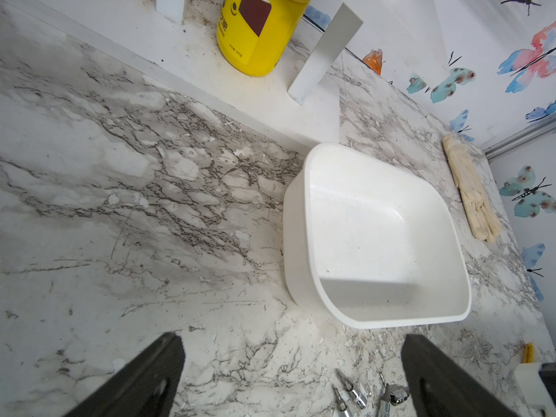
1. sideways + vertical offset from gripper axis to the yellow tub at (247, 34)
4.3 centimetres left, 13.0 centimetres up
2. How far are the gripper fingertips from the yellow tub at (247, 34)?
25.6 centimetres
